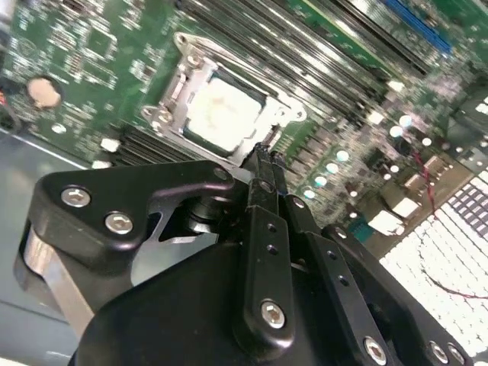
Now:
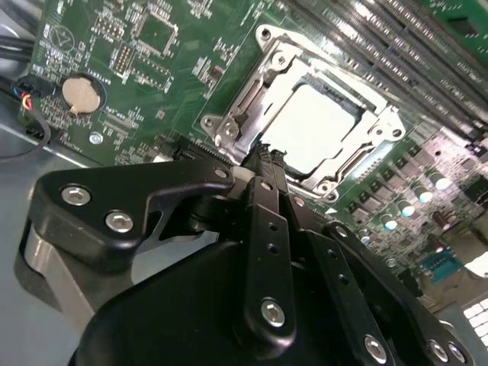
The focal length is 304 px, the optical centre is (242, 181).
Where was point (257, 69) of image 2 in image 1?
[179, 67]
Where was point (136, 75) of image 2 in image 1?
[87, 75]
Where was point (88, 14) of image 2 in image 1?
[46, 30]
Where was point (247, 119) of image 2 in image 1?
[176, 108]
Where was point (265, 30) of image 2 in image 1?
[182, 37]
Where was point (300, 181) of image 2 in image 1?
[226, 158]
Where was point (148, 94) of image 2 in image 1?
[97, 90]
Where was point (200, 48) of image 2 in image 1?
[134, 52]
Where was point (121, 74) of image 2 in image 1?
[75, 75]
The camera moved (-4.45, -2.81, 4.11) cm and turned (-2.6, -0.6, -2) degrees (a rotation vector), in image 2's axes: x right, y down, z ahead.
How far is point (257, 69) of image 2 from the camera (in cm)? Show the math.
In image 1: (179, 67)
Lens distortion: small
With the camera's turn undone = (179, 67) rotated by (2.6, 0.6, 2) degrees = (186, 49)
Shift in x = 186 − 257 = -71 px
Pixels from centre = 186 − 242 = -56 px
Depth = (focal length × move right − pixels from centre × move ahead) ÷ shift = (304 × (-4.45) − (-56) × 4.11) ÷ (-71) = (-1352.8 − (-230.16)) ÷ (-71) = -1122.64 ÷ (-71) = 15.8 cm
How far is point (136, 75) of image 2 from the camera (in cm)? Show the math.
In image 1: (87, 75)
Lens distortion: small
With the camera's turn undone = (87, 75) rotated by (2.6, 0.6, 2) degrees = (92, 54)
Shift in x = 92 − 136 = -44 px
Pixels from centre = 92 − 242 = -150 px
Depth = (focal length × move right − pixels from centre × move ahead) ÷ shift = (304 × (-4.45) − (-150) × 4.11) ÷ (-44) = (-1352.8 − (-616.5)) ÷ (-44) = -736.3 ÷ (-44) = 16.7 cm
